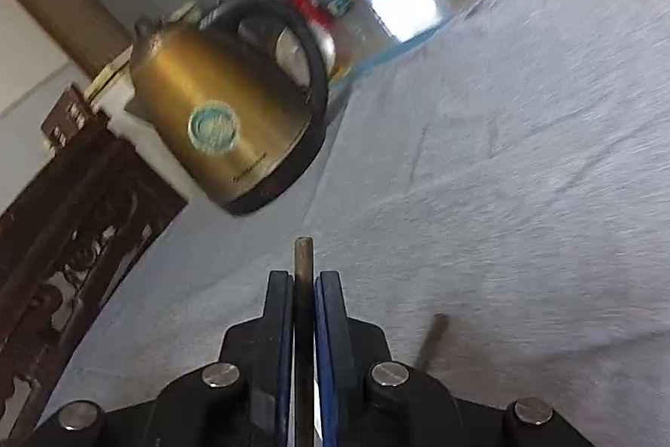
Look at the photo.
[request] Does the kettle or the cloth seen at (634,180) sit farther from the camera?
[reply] The kettle, it's more distant.
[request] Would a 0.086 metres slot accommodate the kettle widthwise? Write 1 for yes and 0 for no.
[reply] 0
